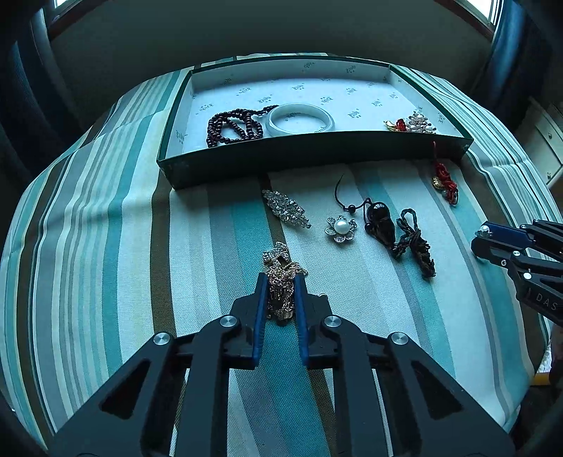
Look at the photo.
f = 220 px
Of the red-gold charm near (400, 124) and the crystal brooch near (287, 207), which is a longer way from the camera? The red-gold charm
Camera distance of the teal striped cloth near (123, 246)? 5.5 in
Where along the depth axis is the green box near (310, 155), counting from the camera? 6.4 in
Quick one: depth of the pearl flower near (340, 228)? 5.6 in
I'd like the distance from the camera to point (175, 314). 4.7 in
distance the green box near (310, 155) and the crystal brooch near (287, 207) 2.0 in
